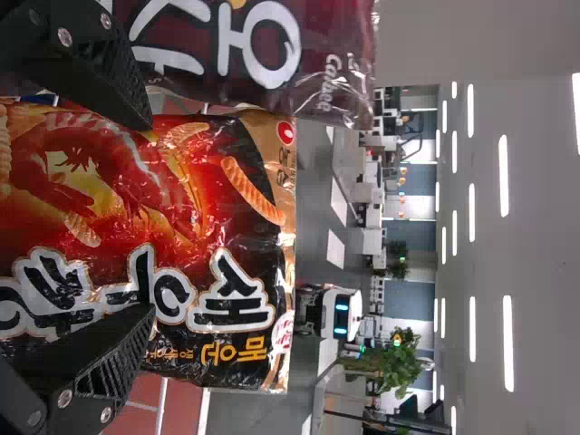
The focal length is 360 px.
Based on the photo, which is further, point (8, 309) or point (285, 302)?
point (285, 302)

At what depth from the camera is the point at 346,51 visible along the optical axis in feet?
0.711

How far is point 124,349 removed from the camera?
0.407ft

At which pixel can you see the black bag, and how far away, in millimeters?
(208, 203), 184 millimeters

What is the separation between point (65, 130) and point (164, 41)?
7.2 centimetres

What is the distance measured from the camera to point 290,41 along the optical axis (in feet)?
0.679

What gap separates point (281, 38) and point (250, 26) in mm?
18

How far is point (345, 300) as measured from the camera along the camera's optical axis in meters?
3.941

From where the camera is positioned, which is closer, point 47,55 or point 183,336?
point 47,55

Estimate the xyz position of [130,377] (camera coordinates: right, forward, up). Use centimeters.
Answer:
(-5.9, 12.7, -5.8)

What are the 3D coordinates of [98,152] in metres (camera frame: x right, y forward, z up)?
(-0.093, 0.168, 0.030)

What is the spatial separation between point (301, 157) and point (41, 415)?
12.992 feet

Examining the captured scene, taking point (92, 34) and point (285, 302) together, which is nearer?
point (92, 34)

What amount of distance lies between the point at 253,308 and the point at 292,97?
0.405 ft

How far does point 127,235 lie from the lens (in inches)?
6.66

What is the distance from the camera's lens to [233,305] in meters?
0.182

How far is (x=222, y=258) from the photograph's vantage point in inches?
7.17

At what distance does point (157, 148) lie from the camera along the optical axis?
0.178 metres
